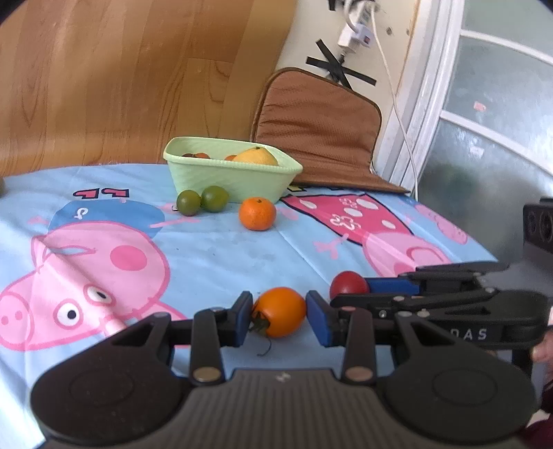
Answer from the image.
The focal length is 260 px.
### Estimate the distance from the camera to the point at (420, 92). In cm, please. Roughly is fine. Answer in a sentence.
The camera is 62 cm from the point at (420, 92).

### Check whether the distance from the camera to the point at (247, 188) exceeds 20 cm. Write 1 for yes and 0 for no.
1

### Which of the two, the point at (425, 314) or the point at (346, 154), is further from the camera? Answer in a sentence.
It would be the point at (346, 154).

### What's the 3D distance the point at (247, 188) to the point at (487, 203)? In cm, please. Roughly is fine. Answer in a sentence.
I get 59 cm.

